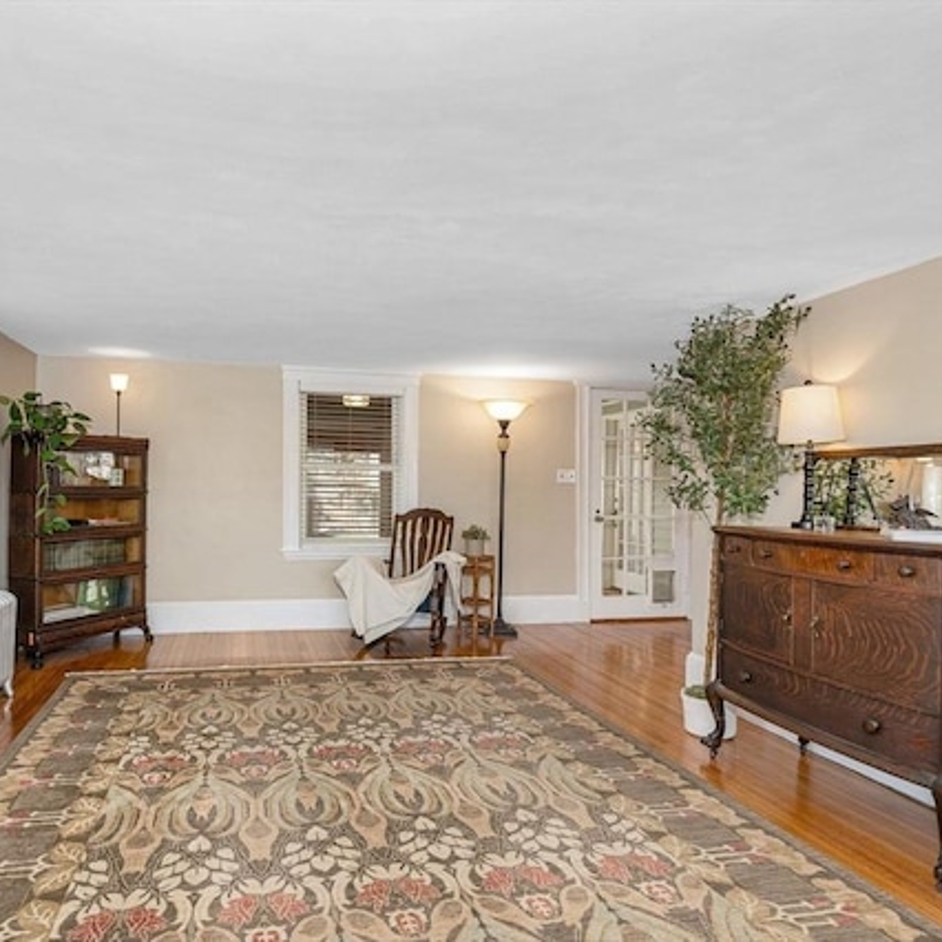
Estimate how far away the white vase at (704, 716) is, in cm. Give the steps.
Opposite edges: (681, 710), (737, 730)
Real span ≈ 28.9 cm
Apparent span = √((737 - 681)² + (730 - 710)²) = 59 px
Focal length ≈ 720 px
Distance = focal length · real span / apparent span = 720 · 28.9 / 59 = 352.7 cm
